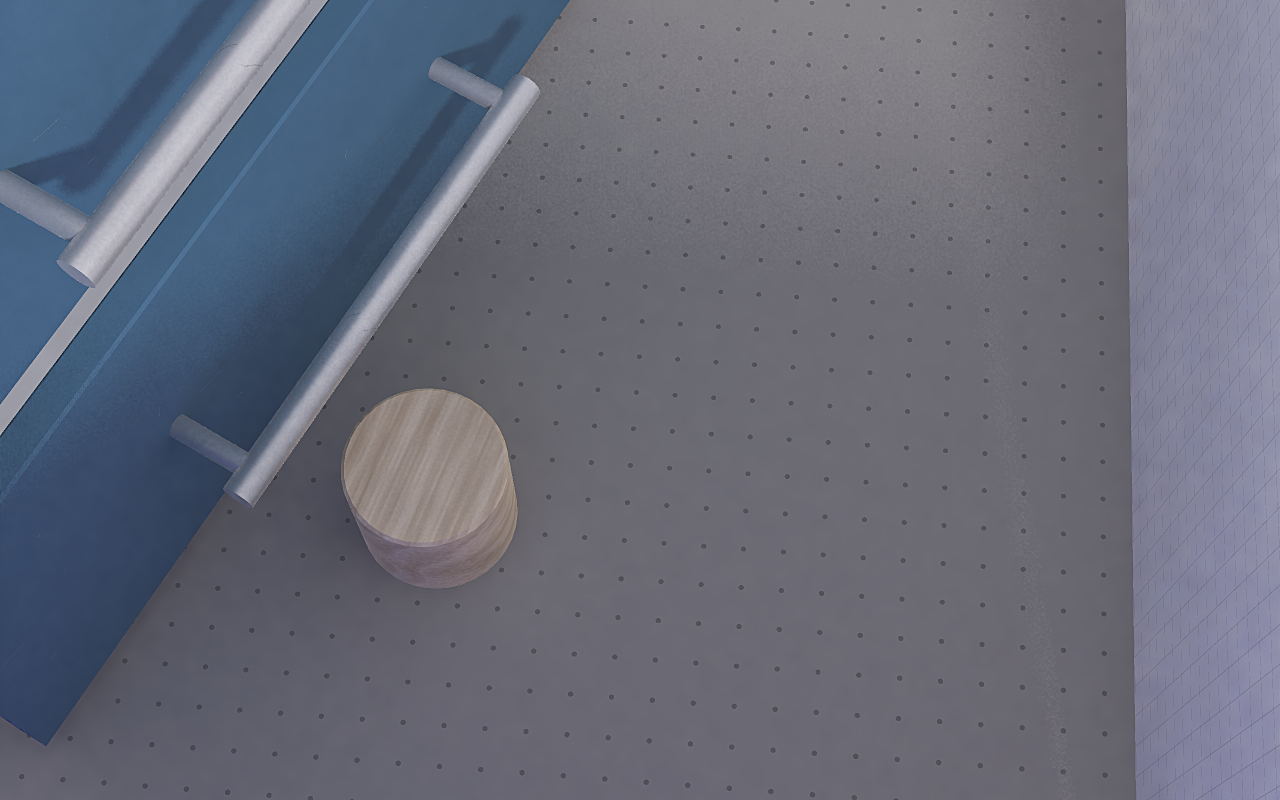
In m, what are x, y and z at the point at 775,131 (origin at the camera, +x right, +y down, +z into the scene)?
(0.051, -0.101, 0.753)

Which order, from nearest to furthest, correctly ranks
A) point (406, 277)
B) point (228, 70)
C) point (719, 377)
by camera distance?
point (228, 70) → point (406, 277) → point (719, 377)

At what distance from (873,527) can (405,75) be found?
223 millimetres

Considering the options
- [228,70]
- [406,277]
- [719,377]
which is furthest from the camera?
[719,377]

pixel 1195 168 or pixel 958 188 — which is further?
pixel 958 188

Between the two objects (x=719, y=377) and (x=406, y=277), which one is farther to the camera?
(x=719, y=377)

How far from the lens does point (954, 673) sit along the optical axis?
67.9 centimetres

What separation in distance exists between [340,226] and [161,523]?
0.374 ft

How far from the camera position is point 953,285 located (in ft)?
2.396

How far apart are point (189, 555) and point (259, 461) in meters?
0.096

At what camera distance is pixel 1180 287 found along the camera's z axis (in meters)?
0.652

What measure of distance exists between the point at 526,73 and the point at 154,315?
23.7 cm

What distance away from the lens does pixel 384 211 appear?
69.5 centimetres

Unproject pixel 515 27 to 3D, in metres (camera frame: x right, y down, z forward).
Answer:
(-0.045, -0.135, 0.721)

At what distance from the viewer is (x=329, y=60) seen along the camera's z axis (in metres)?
0.590

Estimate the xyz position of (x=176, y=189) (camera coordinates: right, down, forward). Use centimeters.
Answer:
(-17.0, -7.7, 73.1)

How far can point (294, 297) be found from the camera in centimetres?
65.9

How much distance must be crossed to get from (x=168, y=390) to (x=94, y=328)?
0.164 feet

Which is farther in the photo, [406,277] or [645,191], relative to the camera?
[645,191]

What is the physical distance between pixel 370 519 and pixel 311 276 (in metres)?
0.085

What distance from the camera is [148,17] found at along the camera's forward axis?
0.507 m

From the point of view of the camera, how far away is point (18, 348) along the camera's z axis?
0.533 metres

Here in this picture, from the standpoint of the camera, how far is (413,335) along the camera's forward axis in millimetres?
723
